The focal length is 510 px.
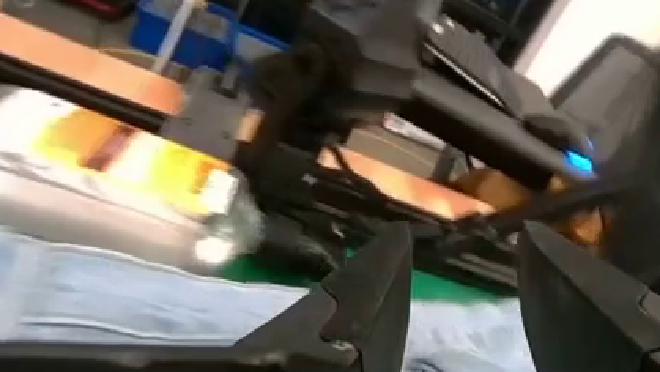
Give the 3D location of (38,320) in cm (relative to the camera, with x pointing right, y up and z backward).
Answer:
(-10.2, -4.7, -19.8)

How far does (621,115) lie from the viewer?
119.1 centimetres

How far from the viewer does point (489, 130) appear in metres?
0.67

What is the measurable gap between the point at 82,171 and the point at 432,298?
0.815ft

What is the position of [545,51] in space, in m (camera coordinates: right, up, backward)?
(1.344, 0.838, -2.985)

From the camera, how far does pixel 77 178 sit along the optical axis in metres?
0.27

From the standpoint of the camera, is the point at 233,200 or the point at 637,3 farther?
the point at 637,3

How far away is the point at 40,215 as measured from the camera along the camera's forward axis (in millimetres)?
281

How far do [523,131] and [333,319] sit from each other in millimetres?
711

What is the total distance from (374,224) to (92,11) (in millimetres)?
2414

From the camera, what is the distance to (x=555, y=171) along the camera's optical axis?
2.254 ft

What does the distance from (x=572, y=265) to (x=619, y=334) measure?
0.068 feet

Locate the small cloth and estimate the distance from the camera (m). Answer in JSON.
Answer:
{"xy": [66, 295], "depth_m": 0.210}

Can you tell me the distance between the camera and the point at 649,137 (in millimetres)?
164

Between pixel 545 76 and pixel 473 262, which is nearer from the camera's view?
pixel 473 262

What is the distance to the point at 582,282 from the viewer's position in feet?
0.23

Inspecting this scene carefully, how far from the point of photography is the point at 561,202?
0.39 meters

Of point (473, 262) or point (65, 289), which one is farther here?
point (473, 262)
